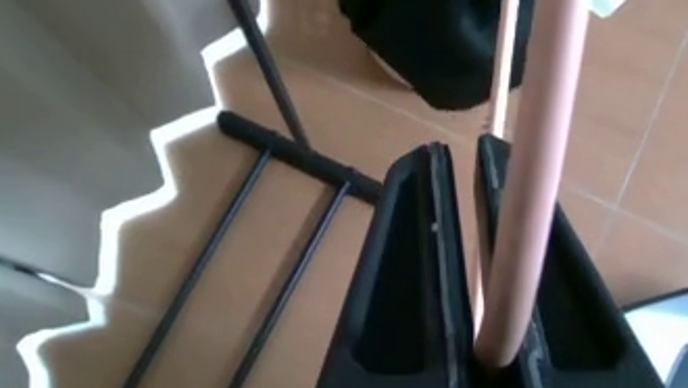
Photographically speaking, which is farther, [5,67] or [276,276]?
[276,276]

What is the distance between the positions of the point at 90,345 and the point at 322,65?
2.264 ft

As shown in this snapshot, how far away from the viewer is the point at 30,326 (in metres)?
1.23

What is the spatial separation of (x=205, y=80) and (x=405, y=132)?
40.3cm

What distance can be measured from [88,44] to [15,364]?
56.2 cm

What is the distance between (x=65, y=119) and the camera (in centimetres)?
109.4

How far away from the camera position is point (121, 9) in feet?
3.52

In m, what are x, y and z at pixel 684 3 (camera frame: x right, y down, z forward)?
(0.699, -0.392, 1.340)

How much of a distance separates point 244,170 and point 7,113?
463 mm

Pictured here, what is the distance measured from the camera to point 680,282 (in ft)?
3.83

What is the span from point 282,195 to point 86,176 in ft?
1.13

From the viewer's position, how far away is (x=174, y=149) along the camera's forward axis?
1398 millimetres

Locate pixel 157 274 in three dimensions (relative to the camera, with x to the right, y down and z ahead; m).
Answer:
(-0.345, 0.151, 1.317)

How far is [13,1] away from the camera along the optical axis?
36.18 inches

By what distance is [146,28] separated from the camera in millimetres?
1135

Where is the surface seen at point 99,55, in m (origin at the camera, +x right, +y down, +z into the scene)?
(-0.375, -0.214, 1.098)

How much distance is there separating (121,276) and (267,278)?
279 millimetres

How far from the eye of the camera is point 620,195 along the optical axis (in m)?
1.23

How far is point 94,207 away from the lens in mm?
1278

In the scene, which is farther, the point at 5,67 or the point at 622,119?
the point at 622,119
